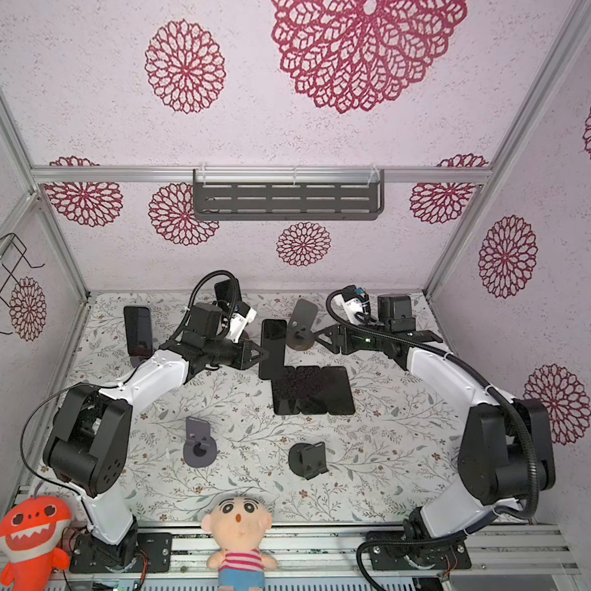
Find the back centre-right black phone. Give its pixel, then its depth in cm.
(339, 398), 98.2 cm
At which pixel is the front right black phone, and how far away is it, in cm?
(339, 398), 98.1 cm
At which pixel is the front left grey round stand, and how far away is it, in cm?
(200, 448), 84.7 cm
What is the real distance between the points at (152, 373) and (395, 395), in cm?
70.2
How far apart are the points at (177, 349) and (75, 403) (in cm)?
21.9
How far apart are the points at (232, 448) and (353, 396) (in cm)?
35.6
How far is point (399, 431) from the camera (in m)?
0.932
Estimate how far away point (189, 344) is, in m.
0.734
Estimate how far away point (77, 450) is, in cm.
48.5
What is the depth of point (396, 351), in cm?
67.1
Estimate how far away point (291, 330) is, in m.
1.077
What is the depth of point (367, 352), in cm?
106.7
